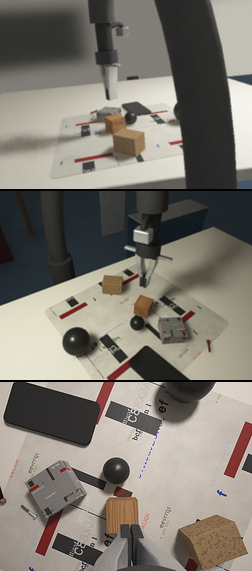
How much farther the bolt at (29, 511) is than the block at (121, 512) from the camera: 3.4 centimeters.
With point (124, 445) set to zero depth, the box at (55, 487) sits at -3.5 centimeters.
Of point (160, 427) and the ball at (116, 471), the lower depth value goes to the ball at (116, 471).
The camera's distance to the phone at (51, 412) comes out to 25.0 centimeters.
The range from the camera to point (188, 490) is 26.1 centimeters.
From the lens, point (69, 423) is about 25.0 centimeters away.
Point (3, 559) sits 25.4 centimeters from the camera.
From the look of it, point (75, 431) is 25.0 centimeters from the camera.
